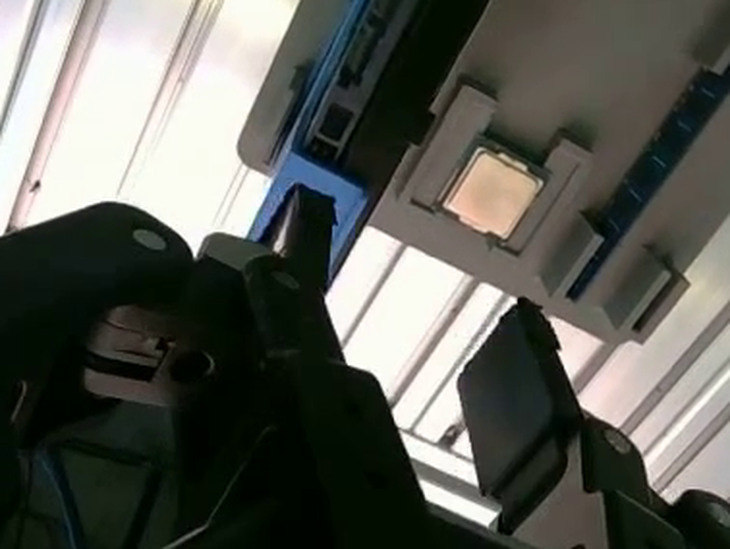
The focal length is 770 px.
Q: Judging by depth only, is the spot at pixel (35, 105) nearer to the viewer than the point at (402, 28)? Yes or no?
A: no
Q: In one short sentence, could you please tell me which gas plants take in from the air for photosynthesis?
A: Plants take in carbon dioxide for photosynthesis.
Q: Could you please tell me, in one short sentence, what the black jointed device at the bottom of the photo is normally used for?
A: It is normally used for gripping and picking up objects.
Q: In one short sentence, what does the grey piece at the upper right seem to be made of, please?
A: It seems to be made of plastic.
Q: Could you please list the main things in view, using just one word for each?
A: Gripper, holder, chip, surface
Q: Tell me if the spot at pixel (12, 37) is nearer to the camera than 0.6 m. Yes or no?
A: yes
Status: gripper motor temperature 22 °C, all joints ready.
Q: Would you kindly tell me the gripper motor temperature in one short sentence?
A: The gripper motor temperature is 22 °C.
